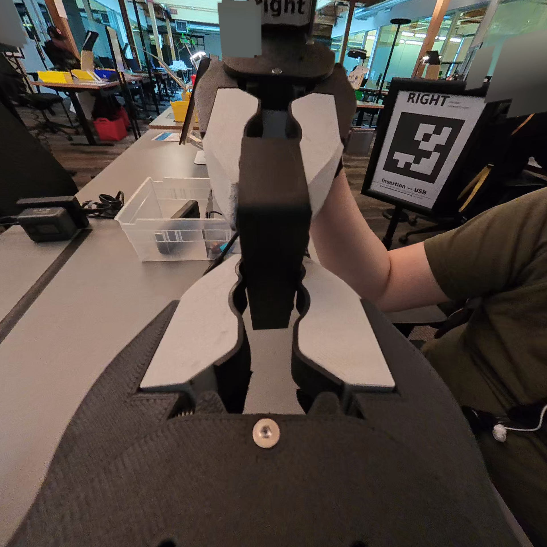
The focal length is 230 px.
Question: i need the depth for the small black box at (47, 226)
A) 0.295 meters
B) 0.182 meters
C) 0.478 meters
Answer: C

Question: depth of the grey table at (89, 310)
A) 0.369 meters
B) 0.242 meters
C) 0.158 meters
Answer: A

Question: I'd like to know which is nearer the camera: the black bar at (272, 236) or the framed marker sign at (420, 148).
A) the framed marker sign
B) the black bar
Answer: B

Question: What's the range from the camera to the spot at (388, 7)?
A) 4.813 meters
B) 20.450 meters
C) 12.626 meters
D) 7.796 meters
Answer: A

